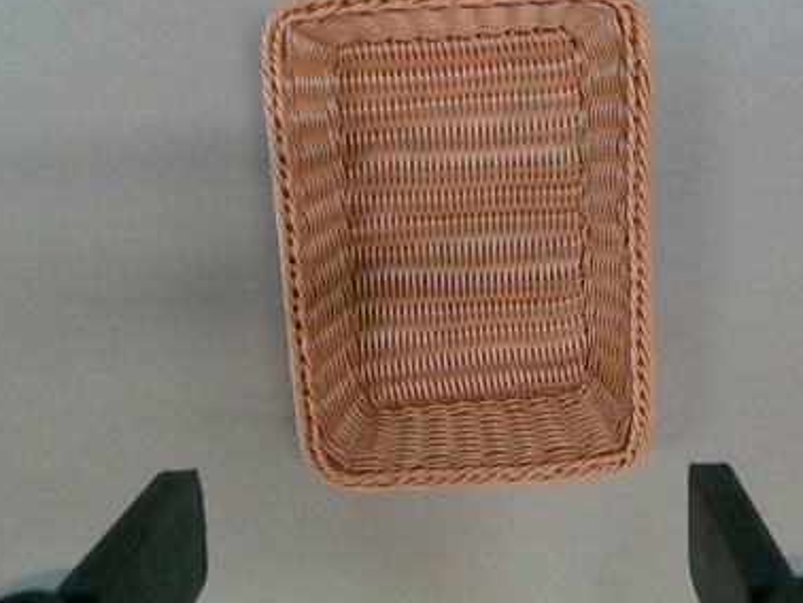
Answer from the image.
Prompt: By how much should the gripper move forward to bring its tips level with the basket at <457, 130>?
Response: 42.9 cm.

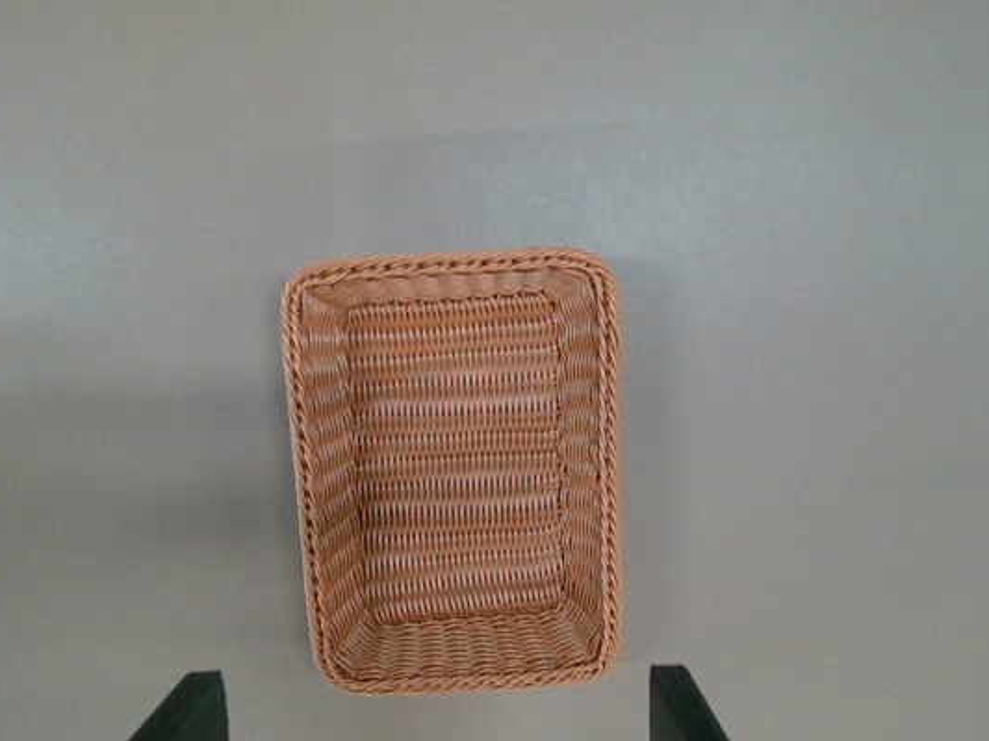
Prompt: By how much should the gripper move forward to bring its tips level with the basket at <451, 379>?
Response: 42.9 cm.

